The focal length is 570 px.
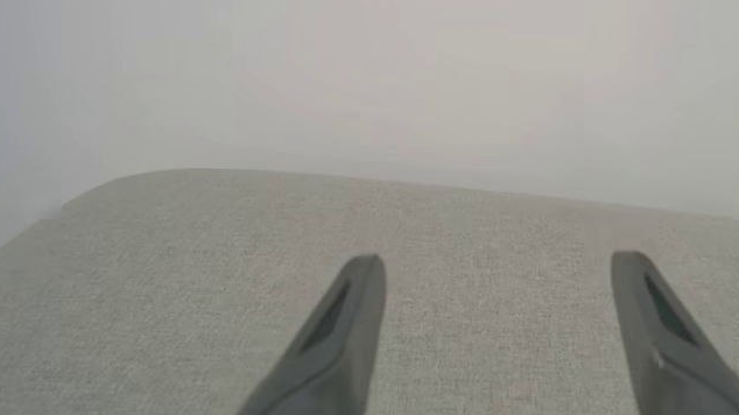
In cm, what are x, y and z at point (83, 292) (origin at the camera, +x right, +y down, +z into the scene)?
(-16.0, 4.7, 37.0)

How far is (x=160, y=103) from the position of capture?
69.6 centimetres

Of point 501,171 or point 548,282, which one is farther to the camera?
point 501,171

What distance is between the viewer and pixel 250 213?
17.67 inches

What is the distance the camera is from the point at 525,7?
22.17 inches

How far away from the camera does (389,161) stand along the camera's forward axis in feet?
2.22

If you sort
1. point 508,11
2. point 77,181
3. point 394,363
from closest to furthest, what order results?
point 394,363 → point 508,11 → point 77,181

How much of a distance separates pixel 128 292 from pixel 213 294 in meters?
0.05

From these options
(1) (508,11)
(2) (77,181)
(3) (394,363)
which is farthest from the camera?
(2) (77,181)

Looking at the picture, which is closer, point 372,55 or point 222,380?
point 222,380

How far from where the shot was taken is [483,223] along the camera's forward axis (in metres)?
0.40

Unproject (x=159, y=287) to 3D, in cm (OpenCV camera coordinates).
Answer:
(-11.9, 4.5, 36.7)

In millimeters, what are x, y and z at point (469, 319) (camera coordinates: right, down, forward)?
(53, 61, 313)

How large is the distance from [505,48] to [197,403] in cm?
45.5

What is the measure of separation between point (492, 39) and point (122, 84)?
0.41 m

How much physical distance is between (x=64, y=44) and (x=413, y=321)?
1.809 ft

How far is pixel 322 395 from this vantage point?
0.260 feet

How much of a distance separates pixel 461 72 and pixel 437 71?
0.03 m

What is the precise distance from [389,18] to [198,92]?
23.2 cm

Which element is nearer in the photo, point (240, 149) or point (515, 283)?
point (515, 283)

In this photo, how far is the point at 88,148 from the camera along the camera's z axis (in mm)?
743

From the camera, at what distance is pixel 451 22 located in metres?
0.59

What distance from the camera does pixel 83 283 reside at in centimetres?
38.0
